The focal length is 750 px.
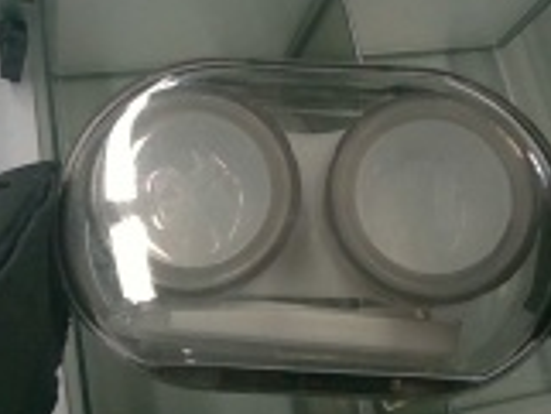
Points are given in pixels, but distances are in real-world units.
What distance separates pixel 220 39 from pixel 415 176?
103mm

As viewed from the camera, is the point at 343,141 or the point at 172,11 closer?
the point at 343,141

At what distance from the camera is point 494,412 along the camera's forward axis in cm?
17.5

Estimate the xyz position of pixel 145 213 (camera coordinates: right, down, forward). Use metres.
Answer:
(-0.015, 0.001, 0.083)

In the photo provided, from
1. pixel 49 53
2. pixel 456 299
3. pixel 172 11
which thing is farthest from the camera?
pixel 172 11

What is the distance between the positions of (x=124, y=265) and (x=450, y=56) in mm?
152

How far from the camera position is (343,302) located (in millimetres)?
78

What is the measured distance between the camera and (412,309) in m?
0.078

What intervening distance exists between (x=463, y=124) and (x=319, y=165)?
0.68 inches

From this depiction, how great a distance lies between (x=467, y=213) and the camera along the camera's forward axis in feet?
0.275

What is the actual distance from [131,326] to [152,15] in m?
0.099

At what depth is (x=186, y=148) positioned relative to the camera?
0.280ft

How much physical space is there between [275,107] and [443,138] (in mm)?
20

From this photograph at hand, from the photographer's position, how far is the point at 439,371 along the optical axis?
3.12 inches

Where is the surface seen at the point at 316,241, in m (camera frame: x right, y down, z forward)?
(0.005, 0.004, 0.084)

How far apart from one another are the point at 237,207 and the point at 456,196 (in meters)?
0.024

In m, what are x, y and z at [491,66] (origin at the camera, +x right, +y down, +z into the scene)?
(0.061, -0.040, 0.211)

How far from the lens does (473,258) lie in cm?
8.2

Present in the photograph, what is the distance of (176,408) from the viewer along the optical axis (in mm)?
164

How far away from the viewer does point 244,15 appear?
16.8 cm

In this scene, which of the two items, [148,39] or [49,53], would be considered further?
[148,39]

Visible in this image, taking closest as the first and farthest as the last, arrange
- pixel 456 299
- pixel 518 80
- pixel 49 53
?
pixel 456 299 → pixel 49 53 → pixel 518 80
